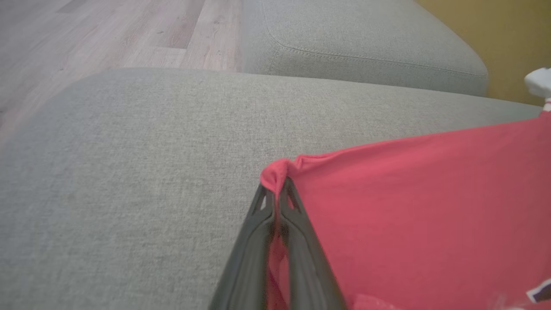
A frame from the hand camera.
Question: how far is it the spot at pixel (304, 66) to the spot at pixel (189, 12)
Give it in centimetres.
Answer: Roughly 119 centimetres.

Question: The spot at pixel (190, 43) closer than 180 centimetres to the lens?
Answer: Yes.

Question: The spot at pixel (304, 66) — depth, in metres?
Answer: Roughly 0.38 metres.

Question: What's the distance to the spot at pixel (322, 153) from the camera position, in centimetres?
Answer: Roughly 17 centimetres.

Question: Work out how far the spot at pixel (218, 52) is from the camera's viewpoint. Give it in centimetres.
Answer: Roughly 96 centimetres.

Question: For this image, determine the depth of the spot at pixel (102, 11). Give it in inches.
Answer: Roughly 42 inches.

